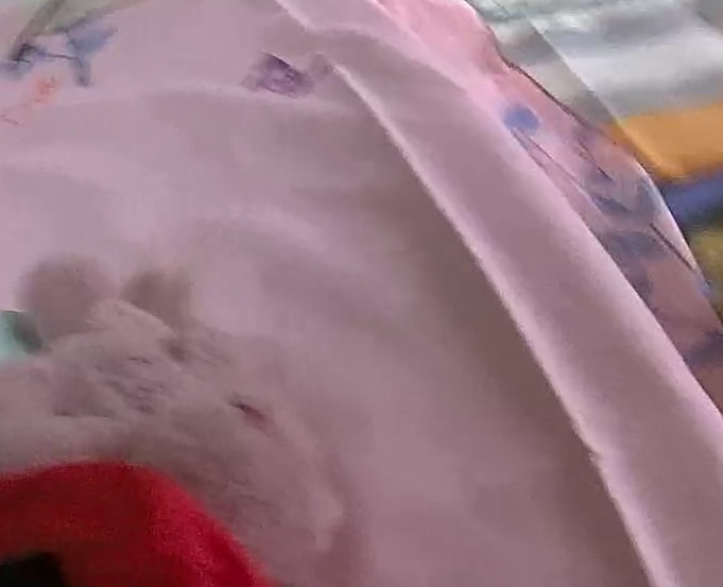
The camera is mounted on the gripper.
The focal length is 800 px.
point <556, 296> vs the grey plush at pixel <142, 385>, which is further away
Between point <556, 296> and the grey plush at pixel <142, 385>, the one lying at greater depth is point <556, 296>.

Is the separation between point <469, 163> and the camera under 14 cm?
no

If I'm looking through this camera, how far away is point <31, 546>, in cm?
Seen from the camera, point <31, 546> lies at a depth of 18.2 cm.

Which is the closer of the two, point <62, 194> or point <624, 169>?
Between point <62, 194> and point <624, 169>, the one closer to the camera is point <62, 194>.

Distance of point <45, 69> from camera < 72 cm?
yes

Estimate the camera's range to point <693, 528>. Use cm.
The range from the camera to point <693, 528> is 21.6 cm.

Using depth, how far is the grey plush at pixel <142, 385> from point <556, 296>, in cm?
A string stretched from the grey plush at pixel <142, 385> to point <556, 296> would measure 15.2 cm.

